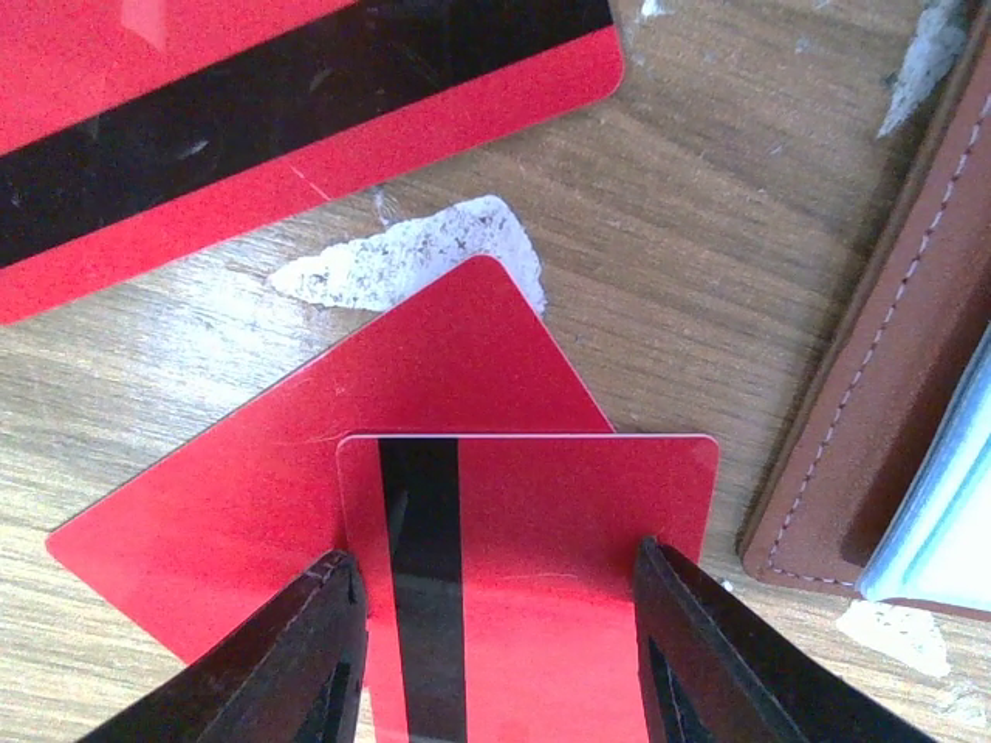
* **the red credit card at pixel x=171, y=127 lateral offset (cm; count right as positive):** -4
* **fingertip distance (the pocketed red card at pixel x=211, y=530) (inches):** 2
